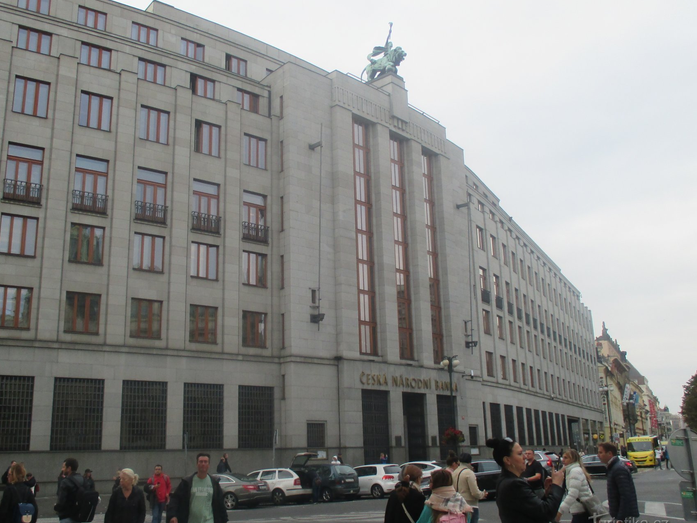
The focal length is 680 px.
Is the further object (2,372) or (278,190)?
(278,190)

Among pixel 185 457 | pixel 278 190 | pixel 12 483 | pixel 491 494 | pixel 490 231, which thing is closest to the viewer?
pixel 12 483

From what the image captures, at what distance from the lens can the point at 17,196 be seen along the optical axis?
30.6 meters

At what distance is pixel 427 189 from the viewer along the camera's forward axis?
5148cm

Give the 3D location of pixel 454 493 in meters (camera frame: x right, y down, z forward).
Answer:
(1.11, 2.45, 7.25)

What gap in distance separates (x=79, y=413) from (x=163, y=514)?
8.35 metres

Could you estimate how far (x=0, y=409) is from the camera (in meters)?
28.1

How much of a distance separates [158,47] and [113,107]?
5.59m

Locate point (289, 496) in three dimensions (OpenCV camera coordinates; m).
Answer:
(-2.47, 9.86, 28.38)

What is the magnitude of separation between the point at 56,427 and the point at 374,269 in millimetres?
22098

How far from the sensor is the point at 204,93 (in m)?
39.3

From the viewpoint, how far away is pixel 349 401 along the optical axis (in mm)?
39491

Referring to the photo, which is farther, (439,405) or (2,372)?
(439,405)

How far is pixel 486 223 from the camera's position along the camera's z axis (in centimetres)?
6333

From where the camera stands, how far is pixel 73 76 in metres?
33.5

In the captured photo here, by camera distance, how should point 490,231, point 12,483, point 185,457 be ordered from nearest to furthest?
point 12,483 → point 185,457 → point 490,231

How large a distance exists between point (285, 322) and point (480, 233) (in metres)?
28.1

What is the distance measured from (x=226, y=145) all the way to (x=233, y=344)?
11383 millimetres

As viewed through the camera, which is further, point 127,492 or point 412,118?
point 412,118

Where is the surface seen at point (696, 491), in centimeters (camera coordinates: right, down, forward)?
(481, 319, 968)

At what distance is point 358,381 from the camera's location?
40.4m

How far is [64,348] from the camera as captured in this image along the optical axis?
99.1ft

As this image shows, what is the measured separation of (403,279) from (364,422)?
10.5m
